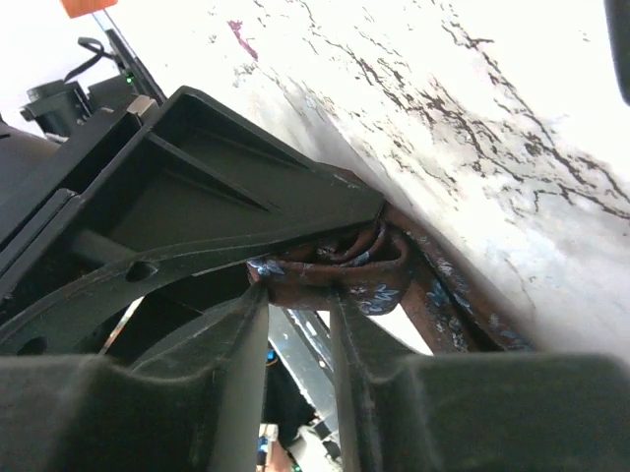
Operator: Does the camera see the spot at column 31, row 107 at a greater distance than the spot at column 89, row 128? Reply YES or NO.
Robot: YES.
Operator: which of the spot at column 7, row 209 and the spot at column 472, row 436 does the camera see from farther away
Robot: The spot at column 7, row 209 is the farther one.
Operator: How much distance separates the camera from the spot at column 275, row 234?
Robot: It's 12.4cm away.
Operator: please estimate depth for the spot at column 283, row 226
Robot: 12.6cm.
